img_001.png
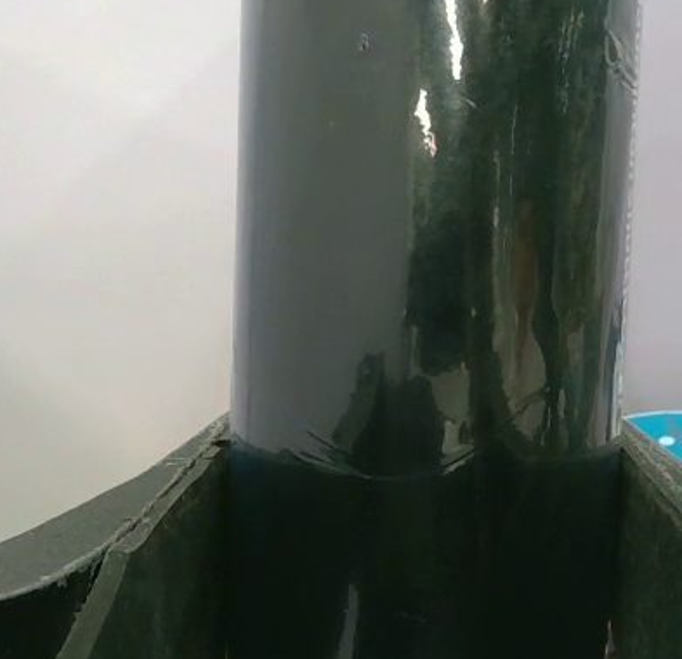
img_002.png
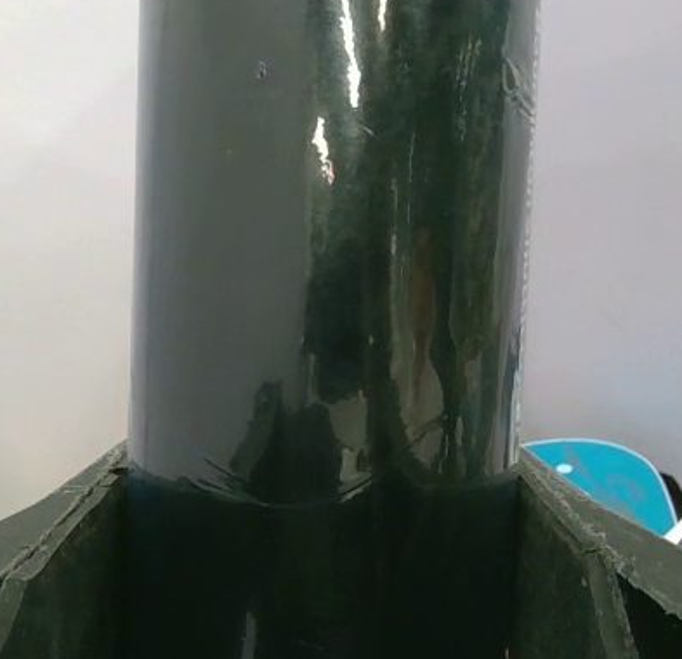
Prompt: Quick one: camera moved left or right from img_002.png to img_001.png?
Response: Left

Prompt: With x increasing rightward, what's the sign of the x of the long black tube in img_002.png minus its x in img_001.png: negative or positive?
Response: Negative

